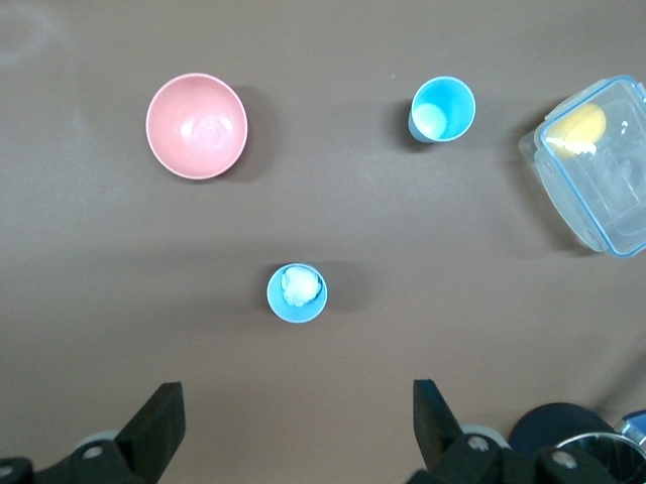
Depth reading at the spot at pixel (x=239, y=276)?
57.9 cm

Find the distance between the spot at pixel (x=555, y=221) and the camera.
55.2 cm

Find the depth of the spot at pixel (x=624, y=286).
55.9 cm

How far is the spot at pixel (x=319, y=441) from the spot at pixel (x=130, y=91)?
59.2 cm

How far back from the lens is the spot at pixel (x=130, y=91)?
55.5 cm

Ranking the spot at pixel (x=319, y=441) and the spot at pixel (x=166, y=401) by distance from the camera, which comes out farther?
the spot at pixel (x=319, y=441)

Where along the depth axis is the spot at pixel (x=392, y=71), counting from the camera?
53.9 cm

